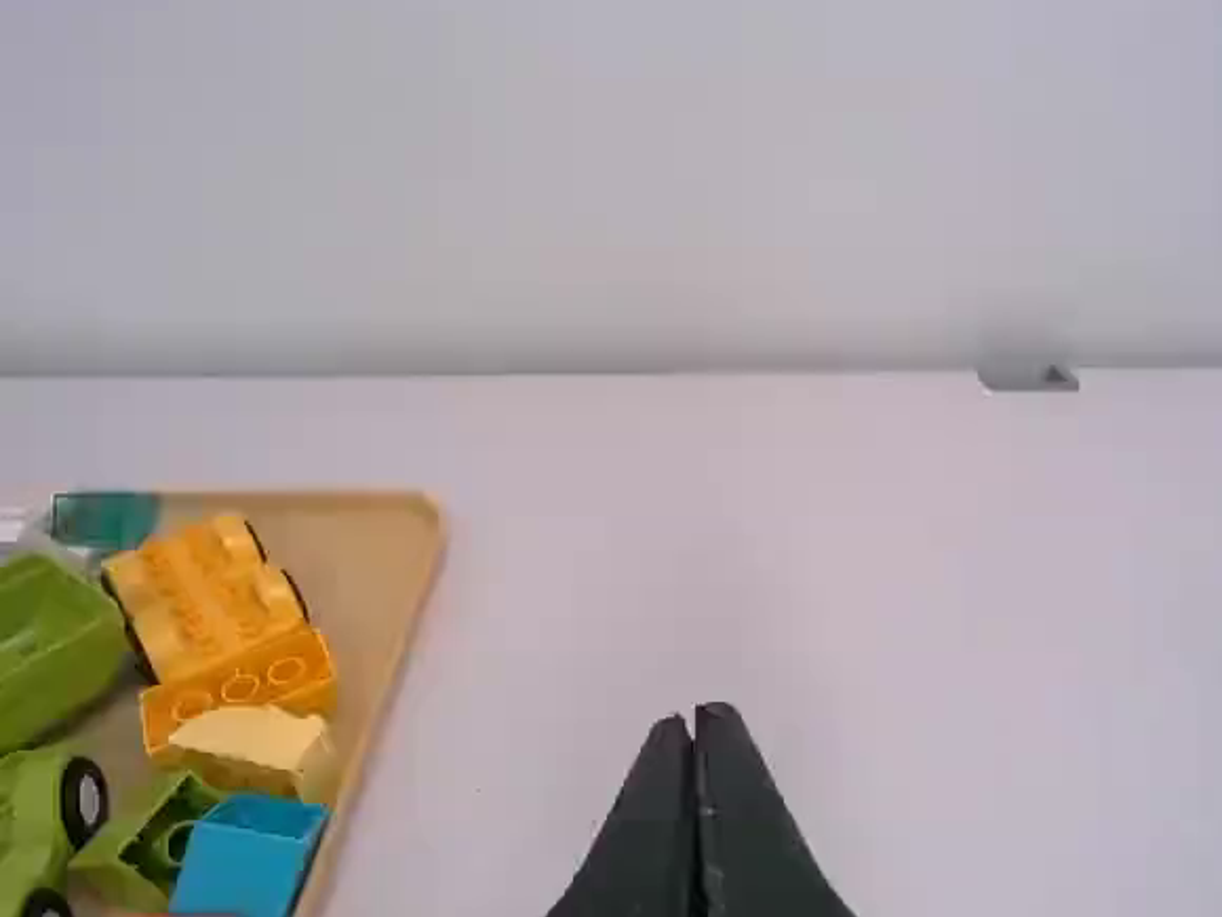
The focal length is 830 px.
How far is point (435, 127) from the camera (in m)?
0.51
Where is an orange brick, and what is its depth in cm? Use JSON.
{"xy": [270, 671], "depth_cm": 31.0}
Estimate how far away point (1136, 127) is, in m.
0.52
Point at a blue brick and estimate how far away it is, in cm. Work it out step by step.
Position in the image: (247, 869)
Edge pixels: (191, 836), (304, 882)
Size in the image = sqrt((304 - 191)^2 + (882 - 836)^2) = 122 px
Actual size: about 3.5 cm
Distance = focal length * actual size / size in the image = 830 * 3.5 / 122 = 23.8 cm
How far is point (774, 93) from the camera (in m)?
0.50
